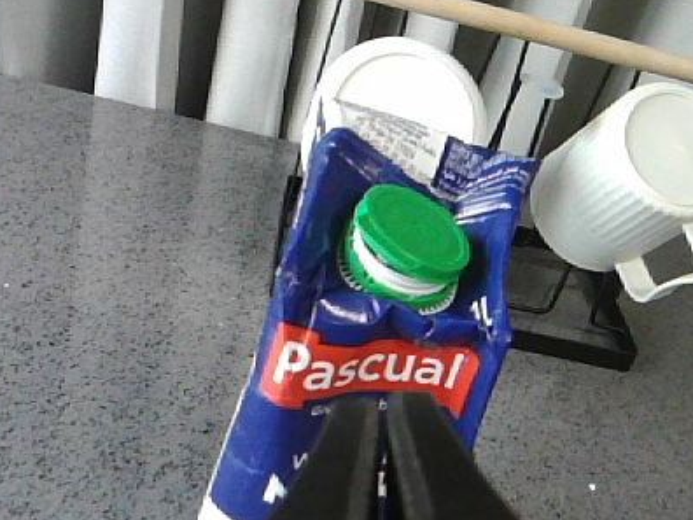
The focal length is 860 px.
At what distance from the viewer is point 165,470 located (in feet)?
1.25

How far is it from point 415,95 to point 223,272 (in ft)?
0.55

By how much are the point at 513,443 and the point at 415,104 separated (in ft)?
0.59

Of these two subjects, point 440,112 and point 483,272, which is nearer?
point 483,272

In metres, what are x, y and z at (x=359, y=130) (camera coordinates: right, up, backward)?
(0.004, 0.035, -0.230)

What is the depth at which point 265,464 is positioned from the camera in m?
0.21

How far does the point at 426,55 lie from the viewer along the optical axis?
40.8 cm

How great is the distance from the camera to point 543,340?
506 mm

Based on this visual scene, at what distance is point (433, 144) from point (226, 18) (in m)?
0.42

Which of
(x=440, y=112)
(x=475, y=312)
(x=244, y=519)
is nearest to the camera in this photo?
(x=475, y=312)

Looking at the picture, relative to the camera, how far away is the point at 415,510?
8.4 centimetres

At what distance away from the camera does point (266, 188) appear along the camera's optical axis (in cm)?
60.0

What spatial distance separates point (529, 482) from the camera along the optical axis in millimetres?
422

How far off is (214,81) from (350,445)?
58.7cm

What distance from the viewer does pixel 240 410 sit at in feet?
0.70

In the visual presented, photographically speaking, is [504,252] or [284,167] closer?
[504,252]

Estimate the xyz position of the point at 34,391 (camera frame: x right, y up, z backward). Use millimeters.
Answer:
(-140, -59, -400)

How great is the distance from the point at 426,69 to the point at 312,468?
338 mm

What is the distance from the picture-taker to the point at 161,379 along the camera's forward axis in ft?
1.39

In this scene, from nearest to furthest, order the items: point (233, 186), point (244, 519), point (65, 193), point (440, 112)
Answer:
point (244, 519) → point (440, 112) → point (65, 193) → point (233, 186)

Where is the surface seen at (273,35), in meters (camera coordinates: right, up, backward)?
(-0.052, 0.162, -0.620)

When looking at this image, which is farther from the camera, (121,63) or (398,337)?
(121,63)

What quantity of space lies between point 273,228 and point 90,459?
0.722ft
